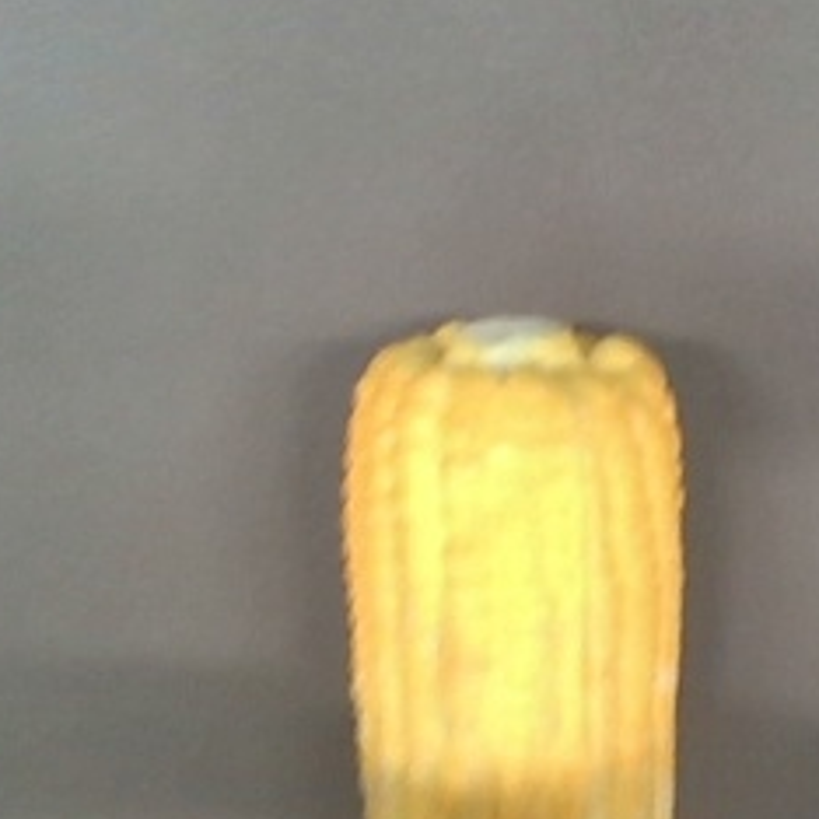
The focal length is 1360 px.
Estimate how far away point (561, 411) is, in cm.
18.8
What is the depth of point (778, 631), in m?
0.236
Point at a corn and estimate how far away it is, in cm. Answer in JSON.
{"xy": [512, 442], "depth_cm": 18.6}
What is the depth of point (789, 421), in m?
0.226
